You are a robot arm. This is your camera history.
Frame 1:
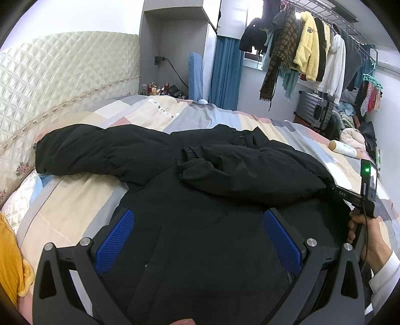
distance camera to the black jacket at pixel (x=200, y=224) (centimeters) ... 23
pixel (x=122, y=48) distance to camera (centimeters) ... 63
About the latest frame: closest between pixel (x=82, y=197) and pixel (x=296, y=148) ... pixel (x=82, y=197)
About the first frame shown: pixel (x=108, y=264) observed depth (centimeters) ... 6
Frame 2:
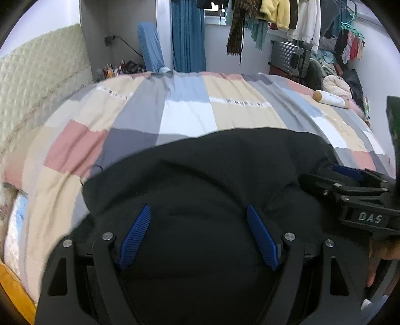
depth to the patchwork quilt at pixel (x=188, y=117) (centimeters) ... 44
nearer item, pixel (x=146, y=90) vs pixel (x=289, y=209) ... pixel (x=289, y=209)
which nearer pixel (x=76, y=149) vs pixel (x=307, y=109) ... pixel (x=76, y=149)
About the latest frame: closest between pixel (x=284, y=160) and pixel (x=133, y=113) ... pixel (x=284, y=160)
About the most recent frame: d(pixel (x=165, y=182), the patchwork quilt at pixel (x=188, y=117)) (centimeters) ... 35
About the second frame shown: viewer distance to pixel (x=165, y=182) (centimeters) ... 13
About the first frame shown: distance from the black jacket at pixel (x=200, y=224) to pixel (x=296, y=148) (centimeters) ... 57
